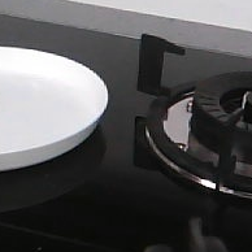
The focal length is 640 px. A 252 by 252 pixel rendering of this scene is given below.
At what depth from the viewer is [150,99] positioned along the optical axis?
1.807 ft

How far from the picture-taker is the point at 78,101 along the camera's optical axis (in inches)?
20.11

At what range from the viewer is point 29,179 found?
0.428 metres

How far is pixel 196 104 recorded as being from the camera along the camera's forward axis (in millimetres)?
468

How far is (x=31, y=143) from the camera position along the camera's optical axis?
0.457 metres

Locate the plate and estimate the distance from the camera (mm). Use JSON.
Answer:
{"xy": [42, 99], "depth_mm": 523}

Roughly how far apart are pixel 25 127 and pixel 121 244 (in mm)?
142

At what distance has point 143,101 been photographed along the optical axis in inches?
21.44

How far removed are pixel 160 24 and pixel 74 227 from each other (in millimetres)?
406

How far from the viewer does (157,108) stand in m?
0.503

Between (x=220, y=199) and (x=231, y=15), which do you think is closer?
(x=220, y=199)

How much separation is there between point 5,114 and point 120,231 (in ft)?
0.517

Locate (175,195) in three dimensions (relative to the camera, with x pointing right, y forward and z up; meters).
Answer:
(0.033, 0.420, -0.046)

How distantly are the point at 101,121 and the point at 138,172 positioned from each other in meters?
0.079

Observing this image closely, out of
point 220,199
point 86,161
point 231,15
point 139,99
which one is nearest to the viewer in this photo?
point 220,199

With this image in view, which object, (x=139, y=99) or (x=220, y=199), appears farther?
(x=139, y=99)

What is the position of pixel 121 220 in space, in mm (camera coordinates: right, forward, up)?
(-3, 394, -58)

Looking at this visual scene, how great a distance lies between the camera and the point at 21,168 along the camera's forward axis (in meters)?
0.439
